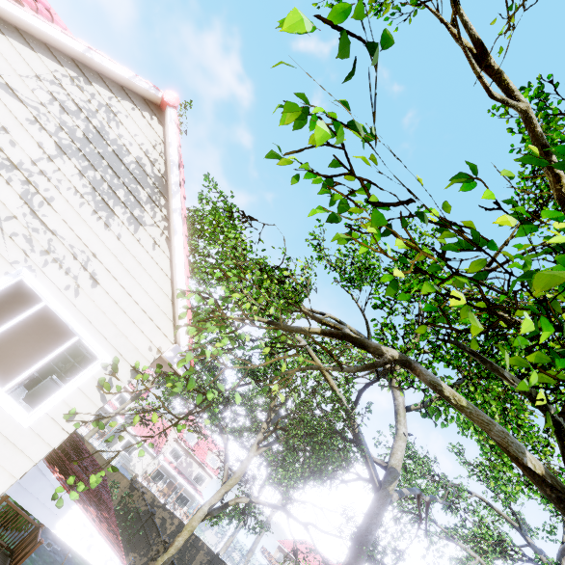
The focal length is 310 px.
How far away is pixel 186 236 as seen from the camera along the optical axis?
21.0 ft

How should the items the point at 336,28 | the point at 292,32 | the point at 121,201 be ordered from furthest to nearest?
the point at 121,201, the point at 336,28, the point at 292,32

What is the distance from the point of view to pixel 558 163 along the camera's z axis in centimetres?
164

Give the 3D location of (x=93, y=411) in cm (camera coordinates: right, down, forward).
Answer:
(-309, 210, 516)

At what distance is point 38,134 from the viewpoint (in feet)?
17.6

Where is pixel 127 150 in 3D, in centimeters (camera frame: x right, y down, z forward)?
(-305, -261, 613)

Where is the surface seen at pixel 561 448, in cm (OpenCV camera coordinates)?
(337, 200, 367)

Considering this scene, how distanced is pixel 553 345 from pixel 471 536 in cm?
3578

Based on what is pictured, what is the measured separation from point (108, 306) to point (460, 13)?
330 inches

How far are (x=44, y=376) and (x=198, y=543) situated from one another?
20.6 meters

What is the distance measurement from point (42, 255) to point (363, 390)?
13.6 m

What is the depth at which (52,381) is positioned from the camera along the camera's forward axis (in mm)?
9746

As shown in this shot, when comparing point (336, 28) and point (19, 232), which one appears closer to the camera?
point (336, 28)

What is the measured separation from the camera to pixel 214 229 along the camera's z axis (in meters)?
16.4

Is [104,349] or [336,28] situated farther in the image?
[104,349]

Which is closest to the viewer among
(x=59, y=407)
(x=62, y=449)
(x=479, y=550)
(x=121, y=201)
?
(x=59, y=407)

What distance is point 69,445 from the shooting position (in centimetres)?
910

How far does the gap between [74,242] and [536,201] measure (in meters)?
19.3

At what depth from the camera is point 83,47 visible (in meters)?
5.74

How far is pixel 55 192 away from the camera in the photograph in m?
5.37

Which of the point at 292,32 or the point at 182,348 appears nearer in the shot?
the point at 292,32

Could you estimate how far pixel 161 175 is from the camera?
641cm

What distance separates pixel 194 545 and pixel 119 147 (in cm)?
2838
